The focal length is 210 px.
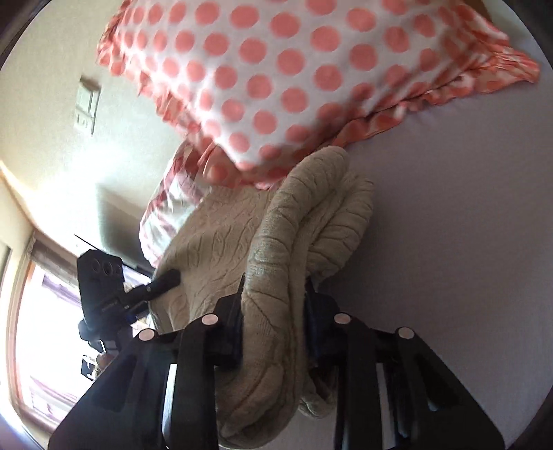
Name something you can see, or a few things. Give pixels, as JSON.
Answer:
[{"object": "window", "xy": [35, 328]}]

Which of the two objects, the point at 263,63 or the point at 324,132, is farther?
the point at 324,132

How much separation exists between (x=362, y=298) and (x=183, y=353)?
0.392 ft

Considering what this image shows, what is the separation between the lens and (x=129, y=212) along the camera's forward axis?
0.716 meters

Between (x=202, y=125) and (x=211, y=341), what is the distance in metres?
0.271

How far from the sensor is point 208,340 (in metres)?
0.071

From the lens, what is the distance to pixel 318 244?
4.60 inches

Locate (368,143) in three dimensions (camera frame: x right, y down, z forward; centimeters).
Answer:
(10.4, -9.7, 21.1)

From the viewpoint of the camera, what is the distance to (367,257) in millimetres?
151

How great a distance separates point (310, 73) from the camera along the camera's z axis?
0.167 meters

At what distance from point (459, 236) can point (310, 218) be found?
10.1 cm

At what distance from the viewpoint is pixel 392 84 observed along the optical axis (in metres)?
0.158

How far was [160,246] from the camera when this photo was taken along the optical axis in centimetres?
46.2

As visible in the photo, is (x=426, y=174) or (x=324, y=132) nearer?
(x=426, y=174)

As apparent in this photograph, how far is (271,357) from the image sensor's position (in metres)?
0.074

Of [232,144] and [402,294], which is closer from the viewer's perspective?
[402,294]

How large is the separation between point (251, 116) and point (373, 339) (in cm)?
23.2

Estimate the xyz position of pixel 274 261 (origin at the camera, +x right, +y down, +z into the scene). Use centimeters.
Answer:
(0.0, 1.4, 9.5)
